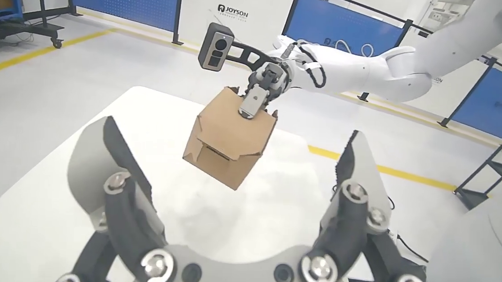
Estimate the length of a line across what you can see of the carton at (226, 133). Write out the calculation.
Actual size: about 8.2 cm
Edge pixels: (197, 115), (261, 155)
Apparent size = sqrt((261 - 197)^2 + (155 - 115)^2) = 75 px
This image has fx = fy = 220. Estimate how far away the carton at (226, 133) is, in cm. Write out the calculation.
Depth = focal length * actual size / apparent size = 220 * 8.2 / 75 = 24.1 cm
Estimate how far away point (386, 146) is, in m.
2.181
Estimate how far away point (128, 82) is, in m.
1.871
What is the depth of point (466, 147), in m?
2.675
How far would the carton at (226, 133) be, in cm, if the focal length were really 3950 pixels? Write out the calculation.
Depth = focal length * actual size / apparent size = 3950 * 8.2 / 75 = 431.9 cm
